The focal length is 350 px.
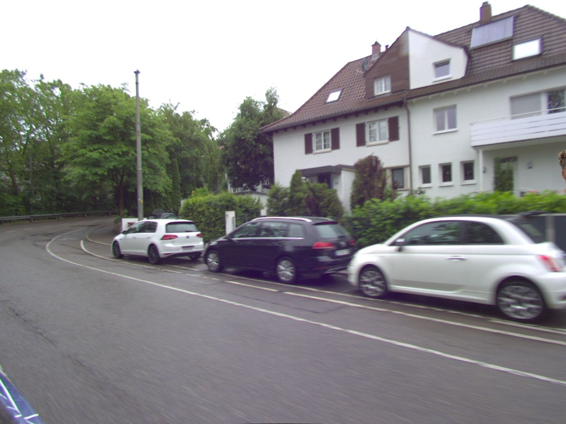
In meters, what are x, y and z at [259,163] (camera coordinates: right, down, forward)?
(-1.92, -3.86, 28.50)

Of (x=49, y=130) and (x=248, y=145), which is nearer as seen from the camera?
(x=248, y=145)

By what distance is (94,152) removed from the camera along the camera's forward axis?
23877mm

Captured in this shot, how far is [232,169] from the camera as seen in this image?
2869cm

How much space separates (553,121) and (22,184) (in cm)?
5599

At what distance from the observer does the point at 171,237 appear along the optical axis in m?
11.3

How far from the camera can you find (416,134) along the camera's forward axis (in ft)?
60.6

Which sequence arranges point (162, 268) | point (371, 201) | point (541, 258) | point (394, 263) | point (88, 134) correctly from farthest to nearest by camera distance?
1. point (88, 134)
2. point (371, 201)
3. point (162, 268)
4. point (394, 263)
5. point (541, 258)

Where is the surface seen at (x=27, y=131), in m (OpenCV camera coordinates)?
(-26.98, -8.22, 37.21)

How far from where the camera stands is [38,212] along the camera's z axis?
43.4 meters

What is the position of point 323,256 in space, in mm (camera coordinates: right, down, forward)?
(834, 896, 7317)

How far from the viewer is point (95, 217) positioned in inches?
2002

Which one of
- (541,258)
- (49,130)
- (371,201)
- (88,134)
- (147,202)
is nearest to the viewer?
(541,258)

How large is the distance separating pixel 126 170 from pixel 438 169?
20.0 meters

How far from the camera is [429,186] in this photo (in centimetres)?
1838

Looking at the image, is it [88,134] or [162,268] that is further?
[88,134]

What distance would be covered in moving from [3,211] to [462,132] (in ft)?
146

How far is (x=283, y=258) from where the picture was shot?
26.9ft

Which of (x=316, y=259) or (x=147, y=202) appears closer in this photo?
(x=316, y=259)

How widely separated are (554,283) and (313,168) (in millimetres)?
18263

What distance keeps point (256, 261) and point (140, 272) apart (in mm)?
5310

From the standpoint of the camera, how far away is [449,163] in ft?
58.4

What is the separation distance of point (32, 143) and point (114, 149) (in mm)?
22451
